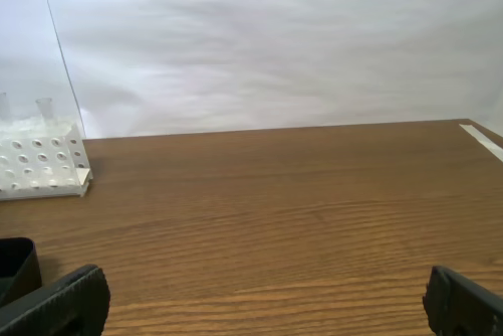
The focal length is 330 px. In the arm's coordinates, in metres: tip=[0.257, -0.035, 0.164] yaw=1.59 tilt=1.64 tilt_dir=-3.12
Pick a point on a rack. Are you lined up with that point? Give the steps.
Rack: at (11, 161)
Where the gripper would land if lowered vertically: below the image
Error right in the image ~ -0.332 m
Error up in the image ~ 0.267 m
Image right, in the arm's axes = (cos(yaw), sin(yaw)) = (cos(1.59), sin(1.59)) = (-0.019, 1.000)
Image up, in the arm's axes = (-sin(yaw), cos(yaw)) = (-1.000, -0.019)
Move = error right * image right + error up * image up = -0.332 * (-0.019, 1.000) + 0.267 * (-1.000, -0.019) = (-0.261, -0.337) m
Target = tip + move = (0.257, -0.035) + (-0.261, -0.337) = (-0.004, -0.372) m
Length of the move = sqrt((-0.261)**2 + (-0.337)**2) = 0.426 m
Lined up (within 0.02 m)? 0.426 >= 0.02, so no
